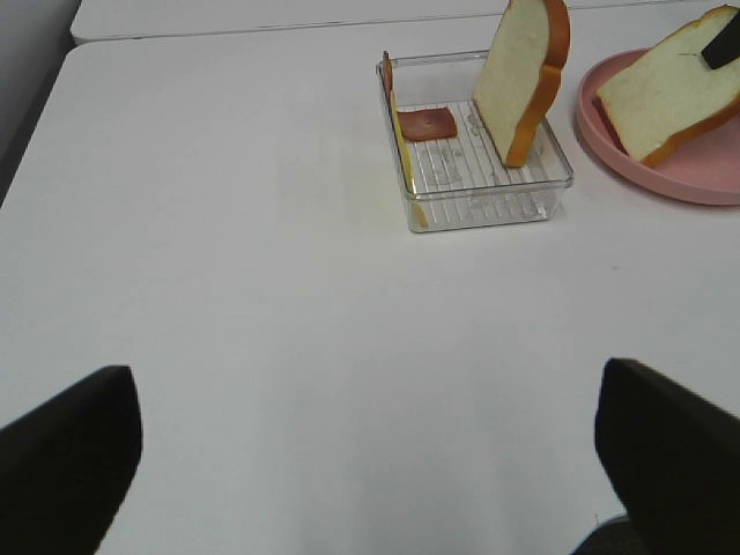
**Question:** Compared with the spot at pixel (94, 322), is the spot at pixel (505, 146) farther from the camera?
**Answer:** yes

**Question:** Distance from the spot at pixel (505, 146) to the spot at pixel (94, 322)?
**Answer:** about 367 mm

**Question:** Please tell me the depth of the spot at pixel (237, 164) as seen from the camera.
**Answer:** about 530 mm

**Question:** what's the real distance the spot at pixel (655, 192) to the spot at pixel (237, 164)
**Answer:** about 373 mm

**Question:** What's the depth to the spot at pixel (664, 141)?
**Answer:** about 489 mm

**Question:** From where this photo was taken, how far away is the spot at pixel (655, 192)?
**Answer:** about 500 mm

